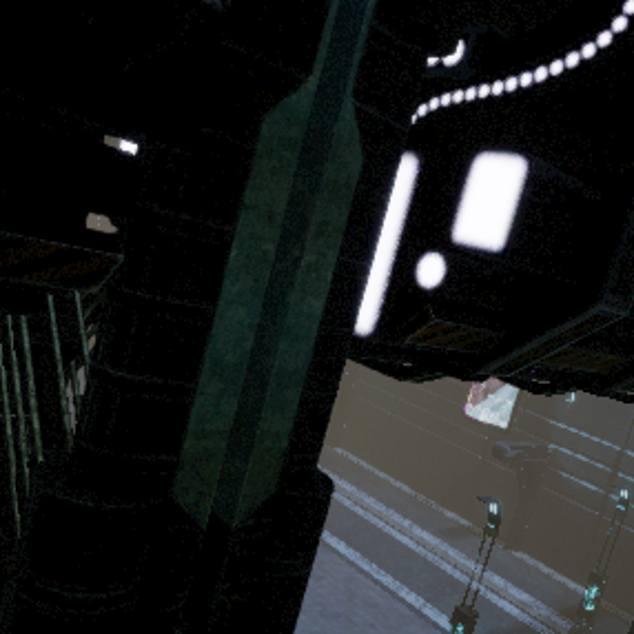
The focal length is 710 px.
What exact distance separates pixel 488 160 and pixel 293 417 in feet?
3.87

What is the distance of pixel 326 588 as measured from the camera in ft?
73.8

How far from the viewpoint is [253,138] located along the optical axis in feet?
7.12

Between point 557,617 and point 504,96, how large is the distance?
26146mm

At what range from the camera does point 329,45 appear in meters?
2.42

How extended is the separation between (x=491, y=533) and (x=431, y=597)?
7368mm

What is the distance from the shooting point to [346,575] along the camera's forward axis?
2380 centimetres

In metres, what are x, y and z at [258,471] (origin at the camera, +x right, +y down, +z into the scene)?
(-0.20, 0.55, 2.49)

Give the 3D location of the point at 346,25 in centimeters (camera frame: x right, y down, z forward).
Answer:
(10, -94, 236)

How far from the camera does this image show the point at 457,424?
33609mm

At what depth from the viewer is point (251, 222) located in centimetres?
223

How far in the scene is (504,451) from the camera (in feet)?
89.8

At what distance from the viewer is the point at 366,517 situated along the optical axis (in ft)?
97.3

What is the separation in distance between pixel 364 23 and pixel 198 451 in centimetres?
147

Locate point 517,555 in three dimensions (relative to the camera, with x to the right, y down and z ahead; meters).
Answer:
(8.71, 10.31, 29.72)

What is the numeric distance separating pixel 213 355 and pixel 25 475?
0.82 meters

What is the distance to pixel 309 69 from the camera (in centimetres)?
222
